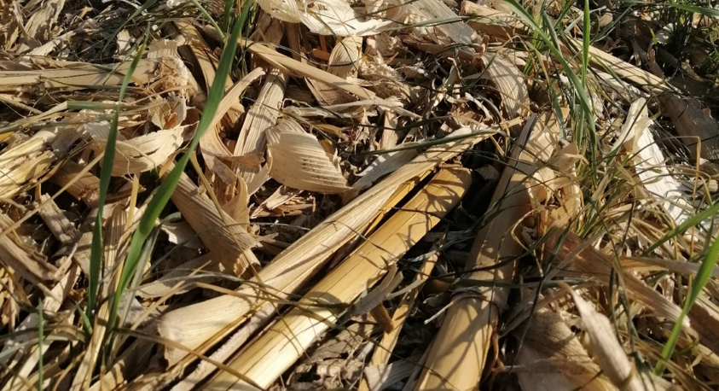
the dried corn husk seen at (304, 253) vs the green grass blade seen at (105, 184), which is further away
the dried corn husk
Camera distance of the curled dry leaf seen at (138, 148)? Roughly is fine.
409 mm
